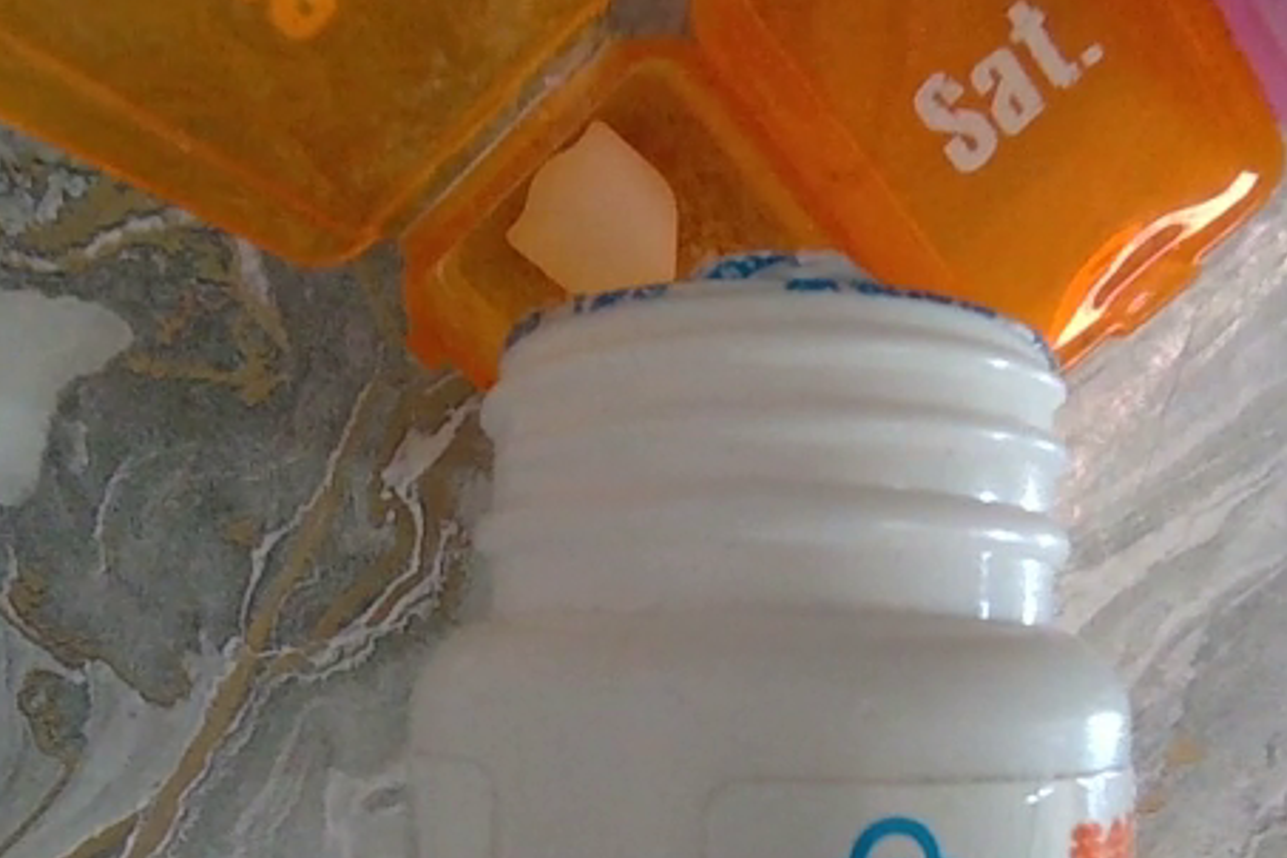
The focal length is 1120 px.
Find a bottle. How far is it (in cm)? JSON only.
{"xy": [768, 853], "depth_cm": 5.2}
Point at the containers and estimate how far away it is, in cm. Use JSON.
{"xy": [953, 86], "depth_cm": 7.6}
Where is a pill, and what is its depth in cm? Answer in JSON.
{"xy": [589, 208], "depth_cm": 8.1}
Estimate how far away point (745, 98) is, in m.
0.08
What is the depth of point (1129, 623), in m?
0.12
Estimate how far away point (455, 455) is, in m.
0.10
